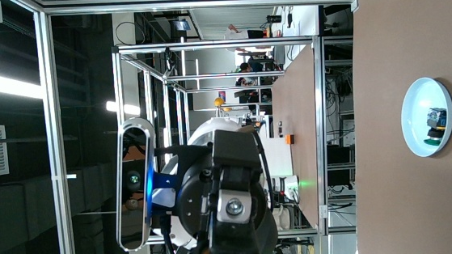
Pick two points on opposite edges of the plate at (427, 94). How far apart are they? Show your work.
Actual span ≈ 18.1 cm
Opposite edges: (427, 78), (427, 156)
Apparent span = 156 - 78 = 78 px
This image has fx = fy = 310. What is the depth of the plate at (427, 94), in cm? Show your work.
Distance = focal length × actual span / apparent span = 310 × 18.1 / 78 = 71.9 cm
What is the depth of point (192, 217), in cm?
27.5
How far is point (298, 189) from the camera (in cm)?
249.8
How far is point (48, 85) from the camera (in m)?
1.18
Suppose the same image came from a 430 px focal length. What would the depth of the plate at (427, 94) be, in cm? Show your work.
Distance = focal length × actual span / apparent span = 430 × 18.1 / 78 = 99.8 cm
